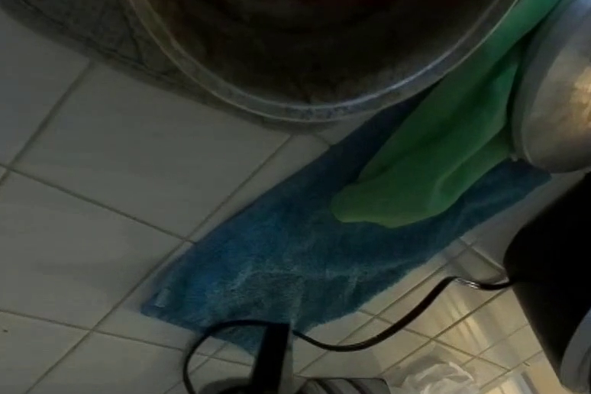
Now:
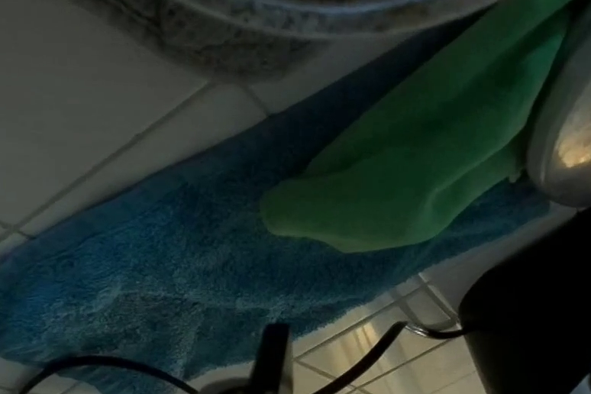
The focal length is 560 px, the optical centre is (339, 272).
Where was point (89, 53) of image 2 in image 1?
[224, 132]
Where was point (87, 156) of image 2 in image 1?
[225, 189]
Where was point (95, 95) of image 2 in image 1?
[228, 154]
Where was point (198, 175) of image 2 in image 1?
[291, 190]
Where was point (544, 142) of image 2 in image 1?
[520, 134]
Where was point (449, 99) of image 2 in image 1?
[443, 119]
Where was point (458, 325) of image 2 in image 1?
[506, 278]
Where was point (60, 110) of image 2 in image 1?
[209, 165]
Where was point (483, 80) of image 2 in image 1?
[464, 103]
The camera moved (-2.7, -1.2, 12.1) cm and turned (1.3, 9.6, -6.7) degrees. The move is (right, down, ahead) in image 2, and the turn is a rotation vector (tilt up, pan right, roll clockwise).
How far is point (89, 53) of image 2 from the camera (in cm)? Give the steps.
Match in image 1: (224, 132)
Lens distortion: small
With the camera's turn undone = (224, 132) rotated by (-1.3, -9.6, 6.7) degrees = (141, 120)
Disparity in y = 120 - 53 = 67 px
Pixels from centre = 120 - 272 = -152 px
Depth = (focal length · move down - pixels from centre · move ahead) / disparity = (560 · (-1.2) - (-152) · 12.1) / 67 = (-672 - (-1839.2)) / 67 = 1167.2 / 67 = 17.4 cm
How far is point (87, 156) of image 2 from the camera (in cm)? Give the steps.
Match in image 1: (225, 189)
Lens distortion: small
With the camera's turn undone = (225, 189) rotated by (-1.3, -9.6, 6.7) degrees = (134, 179)
Disparity in x = 134 - 87 = 47 px
Pixels from centre = 134 - 339 = -205 px
Depth = (focal length · move right - pixels from centre · move ahead) / disparity = (560 · (-2.7) - (-205) · 12.1) / 47 = (-1512 - (-2480.5)) / 47 = 968.5 / 47 = 20.6 cm
